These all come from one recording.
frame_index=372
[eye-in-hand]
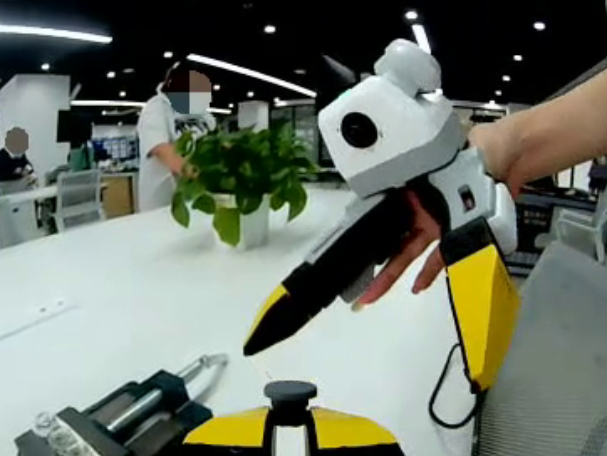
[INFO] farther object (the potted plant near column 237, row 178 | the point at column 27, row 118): point at column 27, row 118
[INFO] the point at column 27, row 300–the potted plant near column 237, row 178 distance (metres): 0.489
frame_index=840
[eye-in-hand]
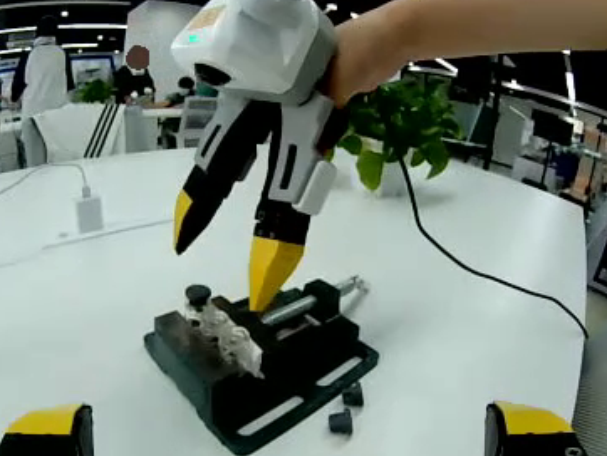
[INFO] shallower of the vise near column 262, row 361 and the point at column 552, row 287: vise near column 262, row 361
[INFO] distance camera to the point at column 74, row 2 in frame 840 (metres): 3.703
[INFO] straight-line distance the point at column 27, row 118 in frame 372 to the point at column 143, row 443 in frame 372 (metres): 5.385
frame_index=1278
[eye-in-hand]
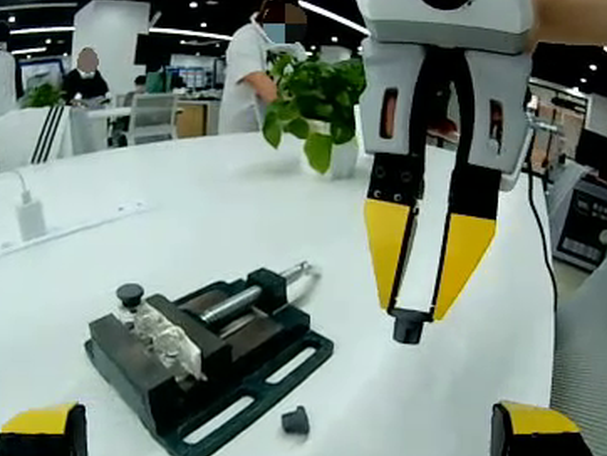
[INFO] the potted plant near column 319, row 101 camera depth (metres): 0.723
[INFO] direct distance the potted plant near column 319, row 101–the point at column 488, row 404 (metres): 0.652
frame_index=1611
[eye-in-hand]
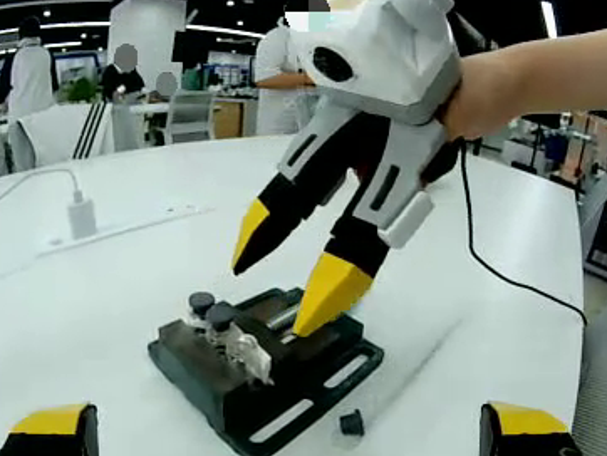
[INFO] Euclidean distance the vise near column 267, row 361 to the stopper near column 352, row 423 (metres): 0.071
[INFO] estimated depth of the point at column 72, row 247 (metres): 0.407
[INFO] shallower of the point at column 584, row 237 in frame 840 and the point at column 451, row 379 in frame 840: point at column 451, row 379 in frame 840
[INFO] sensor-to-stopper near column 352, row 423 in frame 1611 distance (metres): 0.204
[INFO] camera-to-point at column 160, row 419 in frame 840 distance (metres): 0.193
